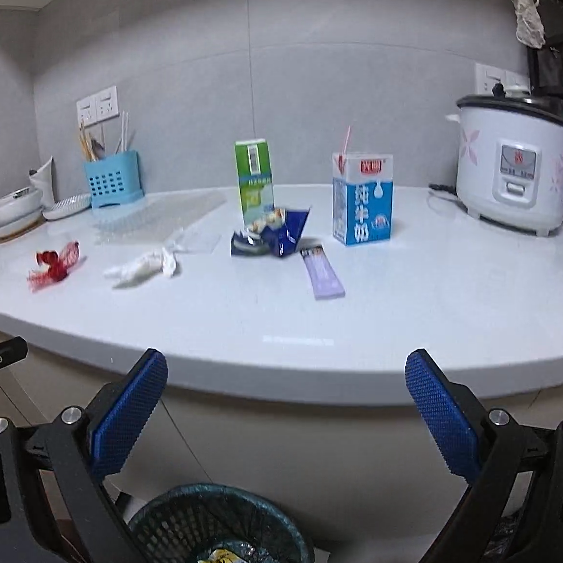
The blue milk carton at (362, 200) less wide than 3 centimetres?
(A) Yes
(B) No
B

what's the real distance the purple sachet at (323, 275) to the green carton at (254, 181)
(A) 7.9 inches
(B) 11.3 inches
A

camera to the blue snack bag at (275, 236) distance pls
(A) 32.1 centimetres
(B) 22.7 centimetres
A

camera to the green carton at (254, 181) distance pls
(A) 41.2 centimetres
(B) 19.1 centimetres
A

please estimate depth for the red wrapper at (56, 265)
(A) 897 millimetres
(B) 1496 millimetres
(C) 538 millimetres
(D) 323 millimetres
D

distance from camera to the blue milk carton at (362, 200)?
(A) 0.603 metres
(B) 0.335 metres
B

